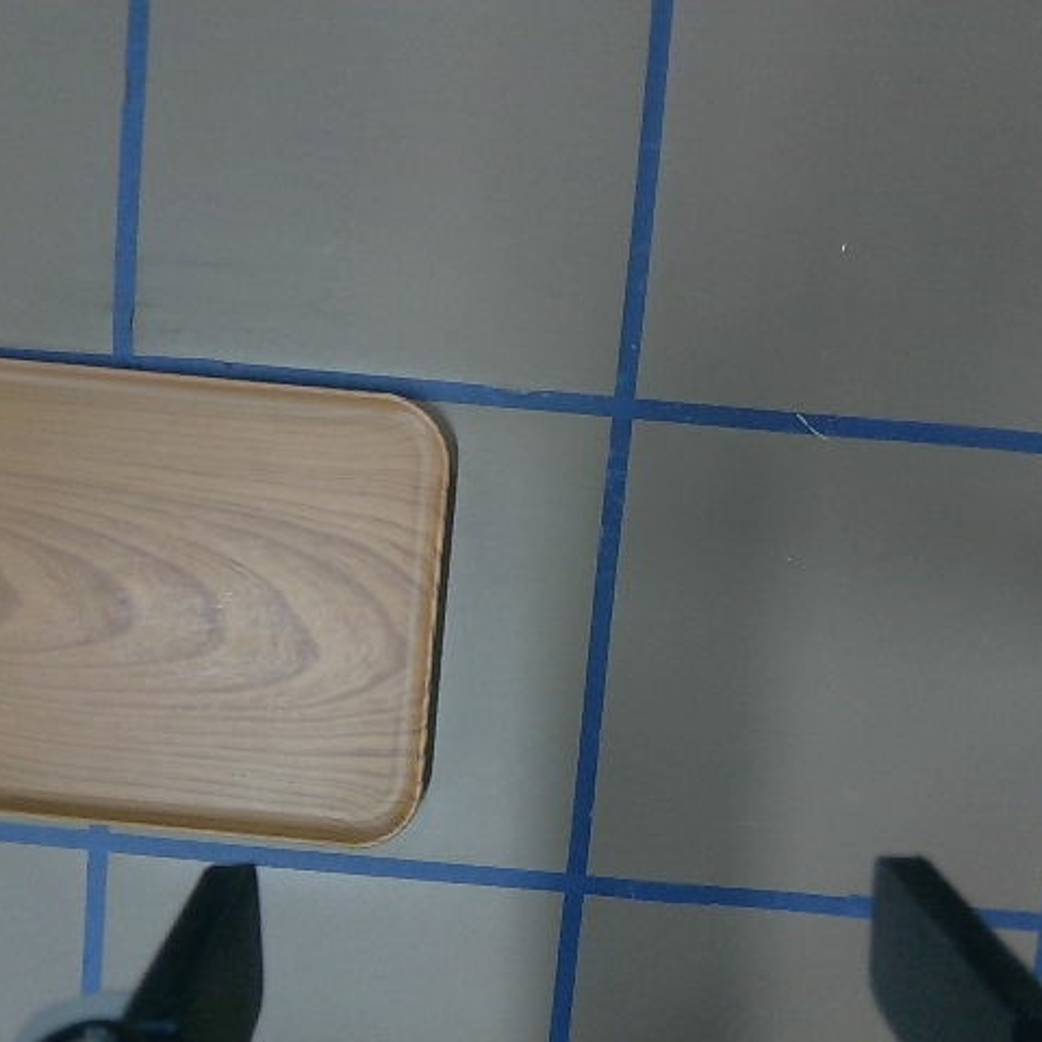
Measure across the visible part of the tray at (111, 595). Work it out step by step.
Physical size ≈ 22.4 cm
Opposite edges: (95, 817), (137, 374)
Apparent size = √((137 - 95)² + (817 - 374)²) = 445 px
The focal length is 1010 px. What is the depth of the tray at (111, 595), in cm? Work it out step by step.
Depth = focal length × physical size / apparent size = 1010 × 22.4 / 445 = 50.8 cm
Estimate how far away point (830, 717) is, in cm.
50.2
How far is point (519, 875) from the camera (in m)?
0.51
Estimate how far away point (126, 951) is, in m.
0.52
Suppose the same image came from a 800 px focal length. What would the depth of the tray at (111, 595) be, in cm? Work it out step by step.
Depth = focal length × physical size / apparent size = 800 × 22.4 / 445 = 40.3 cm
